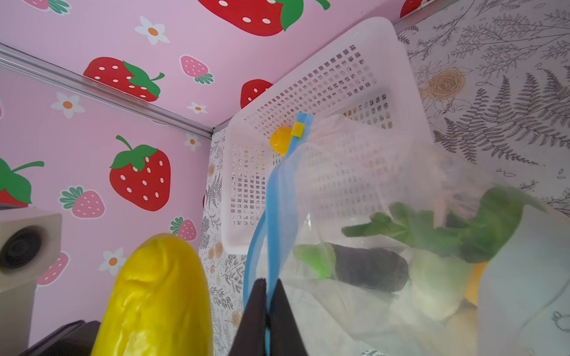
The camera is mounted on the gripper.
Question: Along the viewing direction, how far away is point (207, 160) (inches)? Round it. Answer in JSON.
Answer: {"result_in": 32}

Question: Along the viewing direction, how far away is point (190, 93) (inches)? Round it. Answer in JSON.
Answer: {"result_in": 24}

Question: Along the viewing direction, how far away is point (398, 42) (inches)? Round it. Answer in JSON.
Answer: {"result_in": 10}

Question: Along the viewing direction, how far away is point (148, 347) (inches)? Round it. Answer in JSON.
Answer: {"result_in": 3}

Question: Along the viewing direction, how far away is point (226, 321) (inches)? Round it. Answer in JSON.
Answer: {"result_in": 21}

Question: Along the viewing direction, how far away is point (384, 124) (inches)? Round it. Answer in JSON.
Answer: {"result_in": 14}

Question: Tell me the distance from the viewpoint to point (171, 103). (Unit: inches) Round it. Answer in JSON.
Answer: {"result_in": 26}

